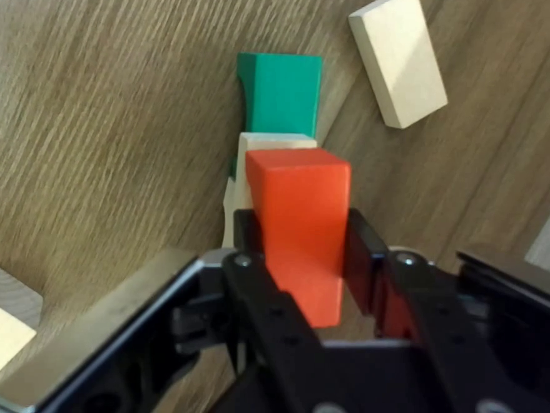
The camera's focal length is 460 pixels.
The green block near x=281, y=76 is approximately 3cm in width.
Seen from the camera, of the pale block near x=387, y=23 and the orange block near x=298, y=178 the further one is the pale block.
